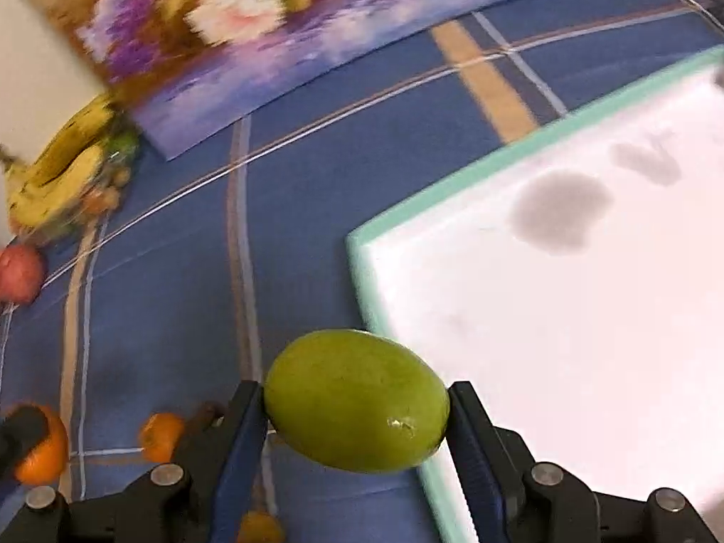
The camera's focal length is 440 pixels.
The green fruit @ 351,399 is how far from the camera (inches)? That's 3.9 inches.
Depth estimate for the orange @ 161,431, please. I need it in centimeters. Maybe 25.0 centimeters.
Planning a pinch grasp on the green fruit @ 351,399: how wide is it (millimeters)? It's about 48 millimeters across.
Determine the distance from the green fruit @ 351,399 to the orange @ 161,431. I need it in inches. Looks like 8.1 inches.
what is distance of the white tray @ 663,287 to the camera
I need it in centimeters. Roughly 18.2 centimeters.
